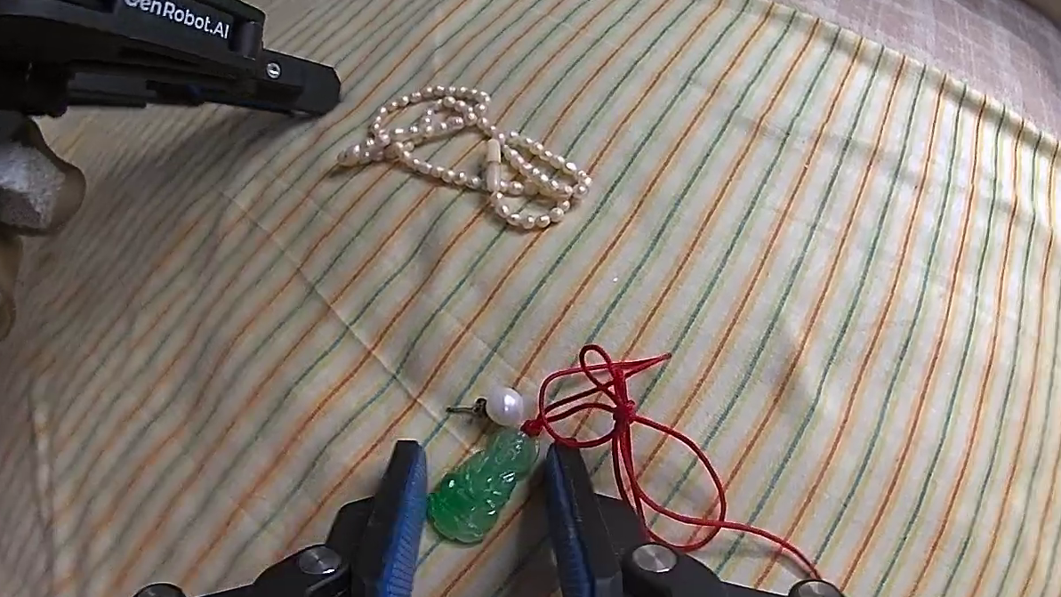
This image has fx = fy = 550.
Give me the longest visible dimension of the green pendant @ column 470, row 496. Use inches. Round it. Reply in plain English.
The real-world length of the green pendant @ column 470, row 496 comes to approximately 1 inch.
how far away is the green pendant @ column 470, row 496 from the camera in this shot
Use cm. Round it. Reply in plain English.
In this image, the depth of the green pendant @ column 470, row 496 is roughly 12 centimeters.
